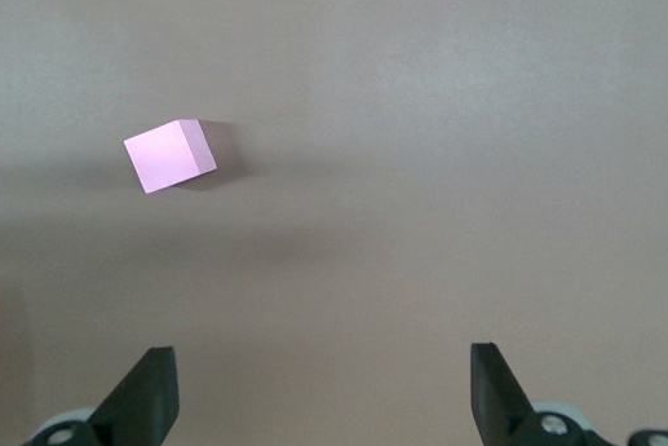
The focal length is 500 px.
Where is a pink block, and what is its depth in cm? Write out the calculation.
Location: (169, 154)
Edge pixels: (136, 167), (205, 141)
Size in pixels = √((205 − 136)² + (167 − 141)²) = 74 px
Physical size ≈ 7.4 cm
Distance = focal length × physical size / size in pixels = 500 × 7.4 / 74 = 50.0 cm
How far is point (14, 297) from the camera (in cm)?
59.0
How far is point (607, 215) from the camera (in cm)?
55.4
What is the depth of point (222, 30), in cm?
54.8
